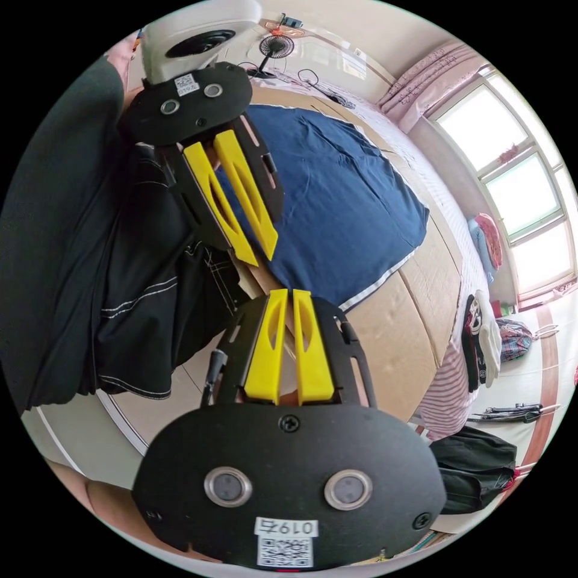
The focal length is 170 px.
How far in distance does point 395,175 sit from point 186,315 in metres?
0.96

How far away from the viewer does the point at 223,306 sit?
327 mm

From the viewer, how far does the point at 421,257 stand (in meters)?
0.50

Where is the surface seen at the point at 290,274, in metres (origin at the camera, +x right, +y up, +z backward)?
(0.001, 0.033, -0.295)

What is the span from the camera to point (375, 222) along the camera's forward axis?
419 mm

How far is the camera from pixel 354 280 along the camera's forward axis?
13.33 inches

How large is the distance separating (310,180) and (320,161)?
0.12 m

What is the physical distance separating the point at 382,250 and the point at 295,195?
25.7 centimetres

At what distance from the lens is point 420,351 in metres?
0.40

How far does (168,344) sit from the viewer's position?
251 millimetres

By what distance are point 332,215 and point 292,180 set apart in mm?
126

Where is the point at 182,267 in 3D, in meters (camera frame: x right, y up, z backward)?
(-0.195, 0.048, -0.268)

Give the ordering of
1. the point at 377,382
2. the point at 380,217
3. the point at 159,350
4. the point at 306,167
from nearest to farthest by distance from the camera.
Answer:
1. the point at 159,350
2. the point at 377,382
3. the point at 306,167
4. the point at 380,217

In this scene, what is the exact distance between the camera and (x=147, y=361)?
0.21 m

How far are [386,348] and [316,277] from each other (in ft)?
0.80

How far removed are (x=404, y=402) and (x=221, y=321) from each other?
1.711 ft

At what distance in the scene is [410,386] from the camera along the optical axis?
1.189 ft

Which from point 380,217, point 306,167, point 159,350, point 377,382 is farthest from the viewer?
point 380,217

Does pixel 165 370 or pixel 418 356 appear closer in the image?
pixel 165 370

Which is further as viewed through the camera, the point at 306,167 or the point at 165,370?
the point at 306,167

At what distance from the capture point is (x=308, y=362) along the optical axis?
7.0 centimetres

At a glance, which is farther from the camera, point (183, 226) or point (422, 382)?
point (422, 382)

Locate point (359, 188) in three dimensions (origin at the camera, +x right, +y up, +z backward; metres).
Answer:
(0.212, 0.322, -0.435)
